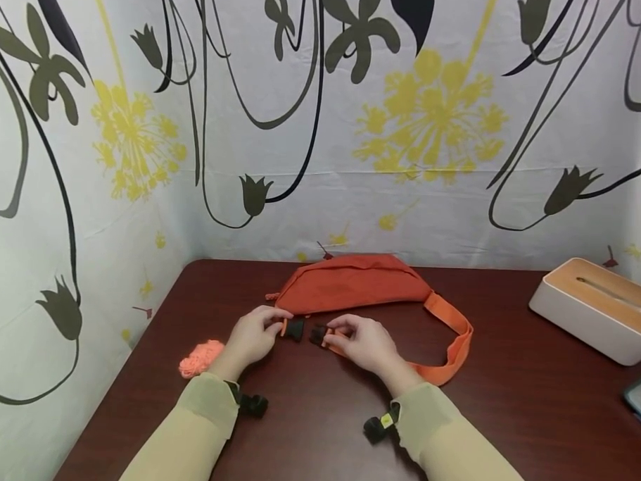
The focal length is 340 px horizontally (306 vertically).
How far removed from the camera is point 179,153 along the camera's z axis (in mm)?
692

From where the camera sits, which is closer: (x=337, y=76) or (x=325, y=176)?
(x=337, y=76)

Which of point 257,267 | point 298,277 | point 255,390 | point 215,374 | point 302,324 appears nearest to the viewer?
point 215,374

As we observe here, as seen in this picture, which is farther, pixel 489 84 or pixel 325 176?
pixel 325 176

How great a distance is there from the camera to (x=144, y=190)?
0.652 m

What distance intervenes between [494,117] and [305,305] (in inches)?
19.43

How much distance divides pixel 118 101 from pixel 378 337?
2.078 feet

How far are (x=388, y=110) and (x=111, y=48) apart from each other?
18.84 inches

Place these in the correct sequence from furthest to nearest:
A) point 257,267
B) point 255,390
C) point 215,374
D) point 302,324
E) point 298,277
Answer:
point 257,267
point 298,277
point 302,324
point 255,390
point 215,374

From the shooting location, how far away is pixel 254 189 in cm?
68.7

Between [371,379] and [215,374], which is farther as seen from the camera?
[371,379]

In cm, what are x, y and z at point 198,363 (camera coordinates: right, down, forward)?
(-21.2, 23.6, 56.8)

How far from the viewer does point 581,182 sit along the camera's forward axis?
2.106 feet

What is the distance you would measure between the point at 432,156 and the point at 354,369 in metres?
0.444

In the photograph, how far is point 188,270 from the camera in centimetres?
79.8

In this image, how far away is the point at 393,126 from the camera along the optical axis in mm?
588

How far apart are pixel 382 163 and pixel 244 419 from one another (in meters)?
0.540

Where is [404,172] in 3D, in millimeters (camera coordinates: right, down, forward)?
(156, -141, 643)

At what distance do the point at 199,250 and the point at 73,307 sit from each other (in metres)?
0.368

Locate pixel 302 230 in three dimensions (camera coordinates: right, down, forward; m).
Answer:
(-0.041, -0.024, 0.759)

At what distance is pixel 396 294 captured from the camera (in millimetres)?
695

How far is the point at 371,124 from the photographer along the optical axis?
588 mm

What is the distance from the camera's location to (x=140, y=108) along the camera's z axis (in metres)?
0.618
